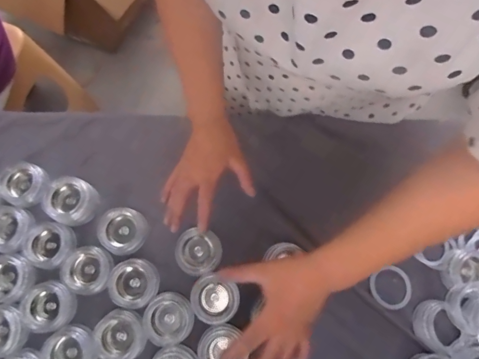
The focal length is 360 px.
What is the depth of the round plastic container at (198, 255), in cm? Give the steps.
Edges: (196, 228), (196, 276)
Physical size ~ 6.8 cm
Size in the image = 276 - 228 = 48 px
Depth = focal length * physical size / size in the image = 360 * 6.8 / 48 = 51.0 cm
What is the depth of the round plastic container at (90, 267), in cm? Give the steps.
Edges: (59, 270), (111, 270)
Physical size ~ 7.0 cm
Size in the image = 111 - 59 = 52 px
Depth = focal length * physical size / size in the image = 360 * 7.0 / 52 = 48.5 cm
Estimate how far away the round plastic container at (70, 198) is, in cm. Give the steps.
Edges: (47, 189), (95, 212)
Physical size ~ 7.5 cm
Size in the image = sqrt((95 - 47)**2 + (212 - 189)**2) = 53 px
Depth = focal length * physical size / size in the image = 360 * 7.5 / 53 = 50.9 cm
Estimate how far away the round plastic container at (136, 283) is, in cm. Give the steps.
Edges: (107, 283), (159, 283)
Physical size ~ 6.9 cm
Size in the image = 159 - 107 = 52 px
Depth = focal length * physical size / size in the image = 360 * 6.9 / 52 = 47.8 cm
